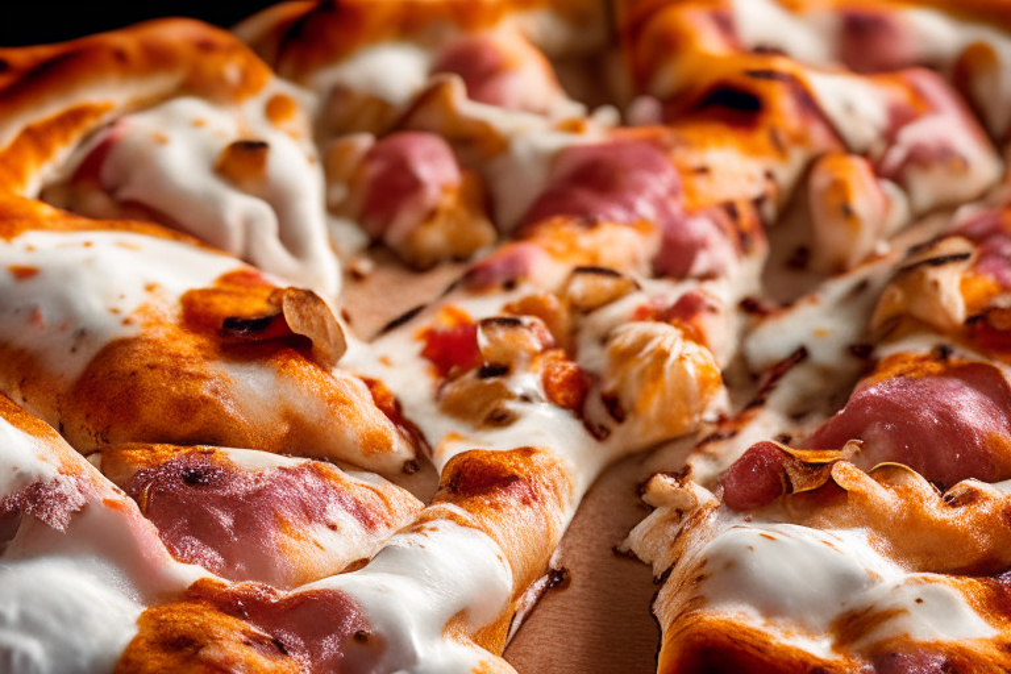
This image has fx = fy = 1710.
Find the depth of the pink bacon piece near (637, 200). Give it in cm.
33.6

